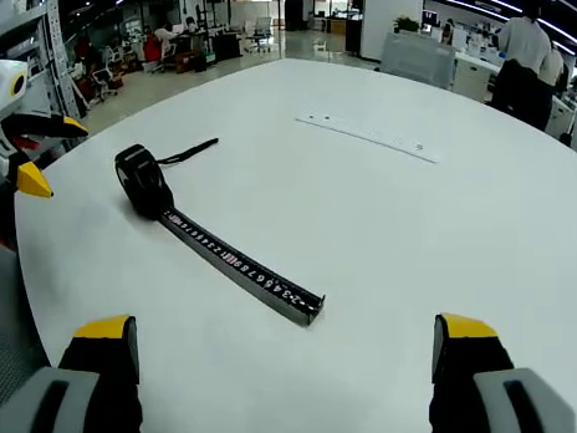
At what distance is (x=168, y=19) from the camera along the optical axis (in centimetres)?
456.7

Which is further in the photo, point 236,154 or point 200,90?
point 200,90

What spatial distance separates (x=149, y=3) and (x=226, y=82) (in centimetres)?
638.6

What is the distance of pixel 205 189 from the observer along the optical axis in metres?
0.36

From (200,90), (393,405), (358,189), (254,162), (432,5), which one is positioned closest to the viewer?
(393,405)

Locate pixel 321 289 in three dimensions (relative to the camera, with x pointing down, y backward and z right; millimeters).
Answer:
(70, -244, 31)

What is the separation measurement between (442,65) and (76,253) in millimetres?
1743

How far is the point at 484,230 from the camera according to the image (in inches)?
11.30

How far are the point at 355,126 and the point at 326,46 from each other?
5630 millimetres

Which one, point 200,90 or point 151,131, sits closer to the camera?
point 151,131

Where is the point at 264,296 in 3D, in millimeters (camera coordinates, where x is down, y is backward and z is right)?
(74, -233, -22)

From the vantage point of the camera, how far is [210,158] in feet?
1.36

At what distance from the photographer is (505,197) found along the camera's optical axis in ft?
1.10

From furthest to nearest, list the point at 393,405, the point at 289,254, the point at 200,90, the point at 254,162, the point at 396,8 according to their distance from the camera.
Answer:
the point at 396,8, the point at 200,90, the point at 254,162, the point at 289,254, the point at 393,405

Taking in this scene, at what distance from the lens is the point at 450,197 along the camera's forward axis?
1.110 ft

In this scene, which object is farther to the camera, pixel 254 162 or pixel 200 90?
pixel 200 90

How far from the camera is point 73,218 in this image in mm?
312

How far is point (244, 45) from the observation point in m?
4.69

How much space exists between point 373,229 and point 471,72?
131.90 inches

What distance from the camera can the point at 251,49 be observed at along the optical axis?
4.67 metres

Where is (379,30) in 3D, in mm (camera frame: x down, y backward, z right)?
(-3673, -4071, 1844)

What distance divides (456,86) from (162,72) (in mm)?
5054

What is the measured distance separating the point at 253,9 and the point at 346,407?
278.30 inches
